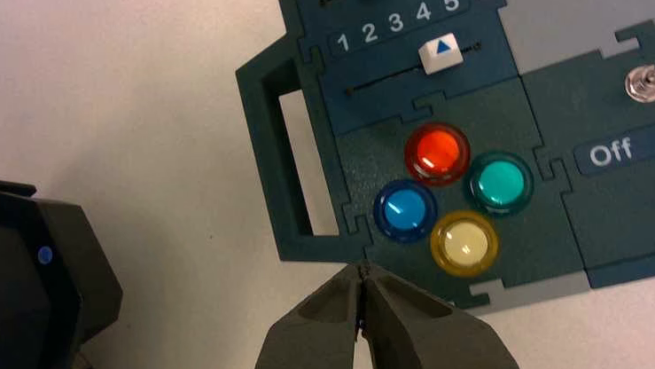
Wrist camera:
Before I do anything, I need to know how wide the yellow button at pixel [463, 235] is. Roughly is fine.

3 centimetres.

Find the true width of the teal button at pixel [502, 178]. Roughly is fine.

2 centimetres.

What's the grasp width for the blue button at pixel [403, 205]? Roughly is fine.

2 centimetres.

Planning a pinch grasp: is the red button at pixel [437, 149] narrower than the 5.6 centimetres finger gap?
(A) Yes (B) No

(A) Yes

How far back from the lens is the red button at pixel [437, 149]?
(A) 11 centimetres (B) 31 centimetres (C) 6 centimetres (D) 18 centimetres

(D) 18 centimetres

